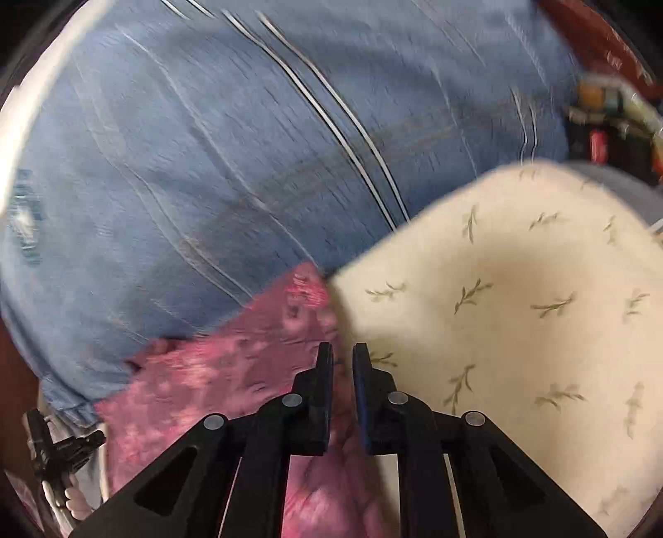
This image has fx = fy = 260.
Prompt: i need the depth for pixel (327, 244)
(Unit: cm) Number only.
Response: 21.7

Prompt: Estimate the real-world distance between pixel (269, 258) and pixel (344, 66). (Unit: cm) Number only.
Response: 17.8

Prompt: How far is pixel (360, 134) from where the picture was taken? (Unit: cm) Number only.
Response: 17.4

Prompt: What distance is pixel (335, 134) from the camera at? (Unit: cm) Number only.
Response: 17.3

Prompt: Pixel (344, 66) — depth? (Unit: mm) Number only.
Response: 144

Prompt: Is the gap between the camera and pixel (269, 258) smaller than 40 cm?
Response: yes

